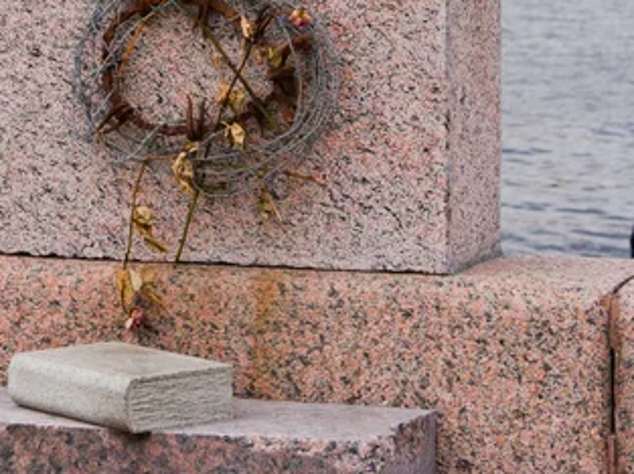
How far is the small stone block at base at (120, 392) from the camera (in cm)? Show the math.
Opposite edges: (8, 364), (231, 411)
Real size ≈ 37.6 cm
Size in pixels = √((231 - 8)² + (411 - 364)²) = 228 px
Focal length ≈ 2640 px
Depth = focal length · real size / size in pixels = 2640 · 37.6 / 228 = 435.4 cm
